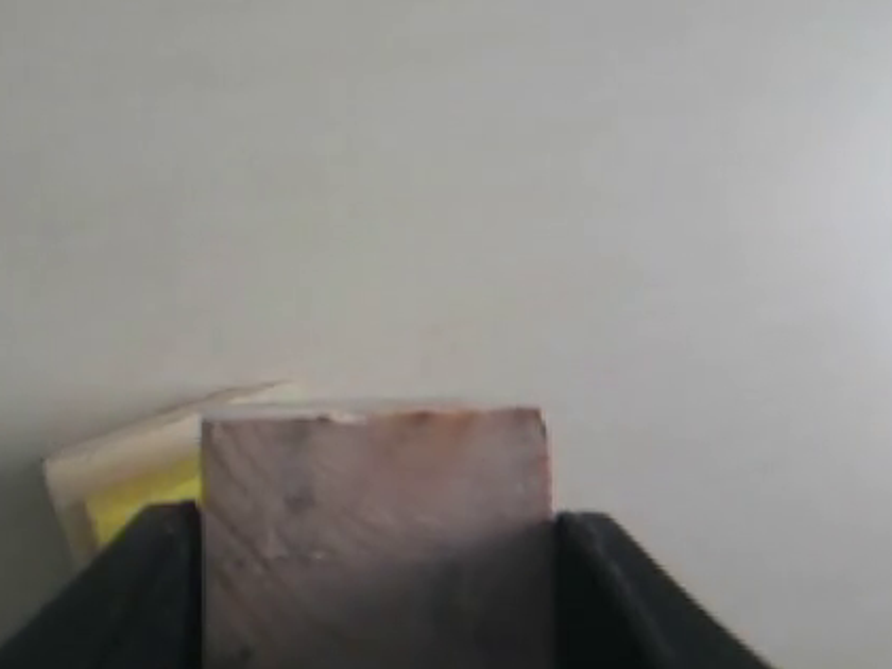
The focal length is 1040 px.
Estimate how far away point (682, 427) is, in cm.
45.4
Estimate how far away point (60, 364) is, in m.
0.383
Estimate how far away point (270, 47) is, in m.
0.418
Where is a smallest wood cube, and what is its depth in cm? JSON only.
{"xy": [383, 536], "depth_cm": 11.1}
